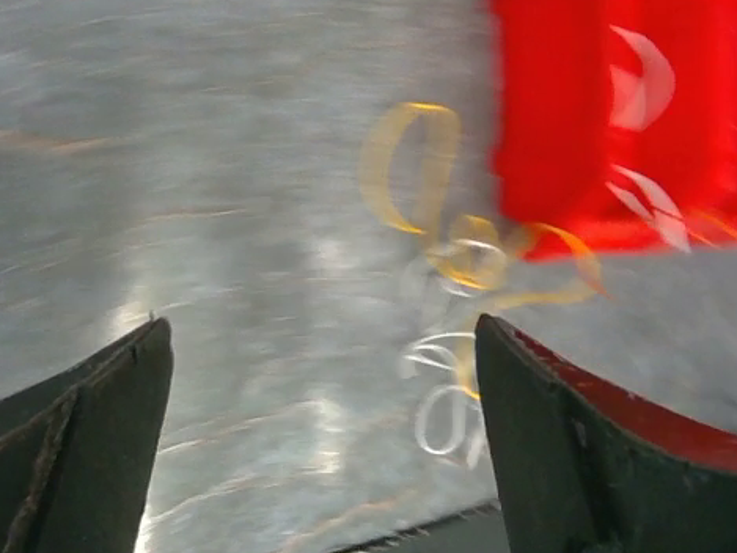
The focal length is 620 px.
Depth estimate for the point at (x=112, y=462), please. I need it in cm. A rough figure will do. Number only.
11
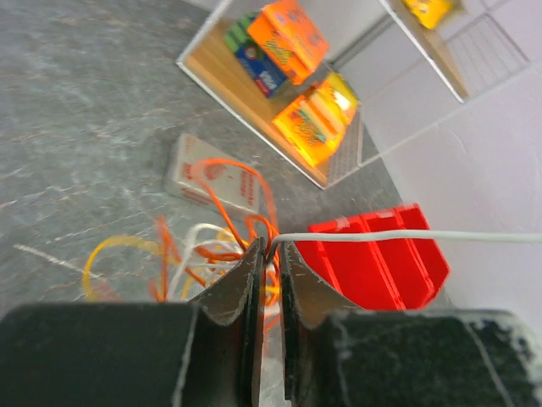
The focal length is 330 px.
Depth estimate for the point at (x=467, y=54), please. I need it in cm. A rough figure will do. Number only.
48
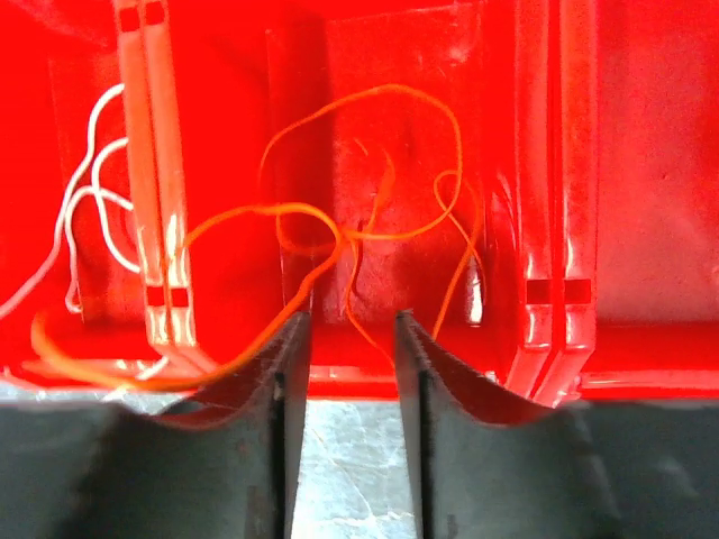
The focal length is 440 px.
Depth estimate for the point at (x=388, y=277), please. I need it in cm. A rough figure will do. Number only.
21
